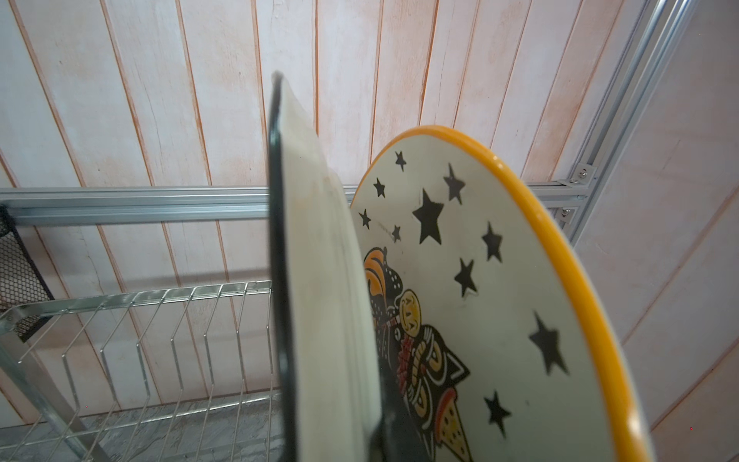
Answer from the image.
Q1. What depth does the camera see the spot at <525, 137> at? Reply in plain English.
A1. Depth: 15.7 inches.

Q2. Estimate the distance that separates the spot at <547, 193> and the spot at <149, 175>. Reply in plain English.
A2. Estimated: 22.3 inches.

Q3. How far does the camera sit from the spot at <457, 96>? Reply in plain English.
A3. The spot at <457, 96> sits about 14.0 inches away.

